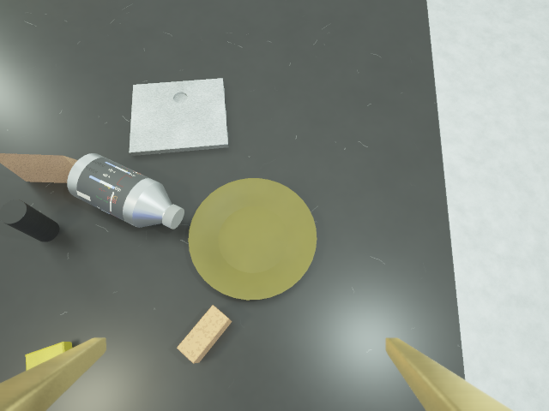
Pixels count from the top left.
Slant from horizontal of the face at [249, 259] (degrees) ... 0 deg
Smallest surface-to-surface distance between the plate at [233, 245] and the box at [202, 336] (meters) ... 0.018 metres
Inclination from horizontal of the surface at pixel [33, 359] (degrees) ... 0 deg
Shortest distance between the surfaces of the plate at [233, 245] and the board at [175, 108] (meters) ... 0.071 metres
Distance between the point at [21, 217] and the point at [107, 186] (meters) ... 0.099 metres
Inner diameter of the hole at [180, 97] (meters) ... 0.023 metres
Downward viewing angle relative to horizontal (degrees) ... 66 deg
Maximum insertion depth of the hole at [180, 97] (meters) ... 0.005 metres
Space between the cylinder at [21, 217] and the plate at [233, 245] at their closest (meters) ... 0.182 metres
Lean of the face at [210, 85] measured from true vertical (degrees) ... 90 deg
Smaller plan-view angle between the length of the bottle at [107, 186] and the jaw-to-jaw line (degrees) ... 26 deg
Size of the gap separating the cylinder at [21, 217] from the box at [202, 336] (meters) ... 0.235 metres
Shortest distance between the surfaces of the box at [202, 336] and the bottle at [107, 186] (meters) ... 0.113 metres
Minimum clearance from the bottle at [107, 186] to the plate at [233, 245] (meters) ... 0.013 metres
